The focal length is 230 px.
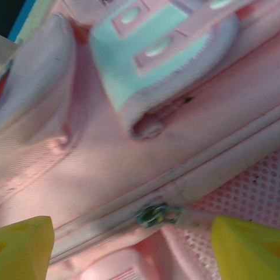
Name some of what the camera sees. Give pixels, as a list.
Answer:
- small metal zip slider (157,215)

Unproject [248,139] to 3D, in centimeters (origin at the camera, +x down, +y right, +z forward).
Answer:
(0.0, 4.2, 9.0)

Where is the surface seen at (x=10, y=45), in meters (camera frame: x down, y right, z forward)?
(-0.165, -0.227, 0.387)

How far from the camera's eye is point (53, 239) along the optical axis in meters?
0.093

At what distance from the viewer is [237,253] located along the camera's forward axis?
0.241 ft

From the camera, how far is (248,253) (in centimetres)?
6.7

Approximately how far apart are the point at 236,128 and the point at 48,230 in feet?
0.274

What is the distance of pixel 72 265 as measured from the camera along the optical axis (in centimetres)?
11.2

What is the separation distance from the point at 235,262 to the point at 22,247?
0.068 meters

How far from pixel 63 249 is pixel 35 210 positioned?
23 millimetres

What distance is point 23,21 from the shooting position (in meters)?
0.496

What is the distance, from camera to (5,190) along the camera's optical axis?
11.1cm

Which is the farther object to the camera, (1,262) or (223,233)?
(223,233)

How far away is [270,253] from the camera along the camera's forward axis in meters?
0.063

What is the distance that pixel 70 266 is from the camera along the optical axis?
112 millimetres

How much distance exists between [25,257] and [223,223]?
68 mm
